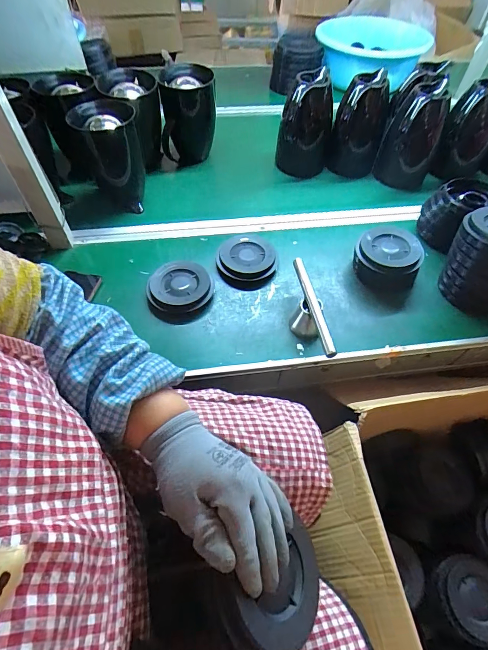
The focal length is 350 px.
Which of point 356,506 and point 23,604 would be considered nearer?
point 23,604

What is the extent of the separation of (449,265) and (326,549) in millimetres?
566

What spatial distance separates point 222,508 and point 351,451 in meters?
0.326

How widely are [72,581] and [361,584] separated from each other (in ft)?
1.377

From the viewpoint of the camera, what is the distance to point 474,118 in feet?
2.691

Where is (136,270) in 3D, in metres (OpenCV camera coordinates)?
(-0.211, -0.107, 0.686)

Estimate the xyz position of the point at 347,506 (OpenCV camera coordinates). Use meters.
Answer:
(0.153, 0.269, 0.515)

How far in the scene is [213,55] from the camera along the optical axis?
1.846 m

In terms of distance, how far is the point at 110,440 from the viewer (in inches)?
12.16

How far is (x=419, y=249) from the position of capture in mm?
645

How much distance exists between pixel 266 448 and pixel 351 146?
85.1 centimetres

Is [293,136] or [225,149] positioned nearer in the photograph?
[293,136]

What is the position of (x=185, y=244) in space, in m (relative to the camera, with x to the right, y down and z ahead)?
(-0.122, -0.168, 0.729)

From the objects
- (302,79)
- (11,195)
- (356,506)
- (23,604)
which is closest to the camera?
(23,604)

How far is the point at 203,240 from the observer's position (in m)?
0.737

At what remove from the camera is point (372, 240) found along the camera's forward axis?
0.675 metres

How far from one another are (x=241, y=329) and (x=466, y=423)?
518 millimetres

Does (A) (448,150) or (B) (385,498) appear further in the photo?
(A) (448,150)

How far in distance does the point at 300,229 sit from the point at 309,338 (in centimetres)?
29.5

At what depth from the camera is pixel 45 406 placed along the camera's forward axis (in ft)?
0.779

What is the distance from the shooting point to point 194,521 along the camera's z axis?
0.879 feet

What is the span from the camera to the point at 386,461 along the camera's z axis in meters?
0.731

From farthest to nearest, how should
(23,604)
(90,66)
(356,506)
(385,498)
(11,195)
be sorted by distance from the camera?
(90,66), (385,498), (11,195), (356,506), (23,604)
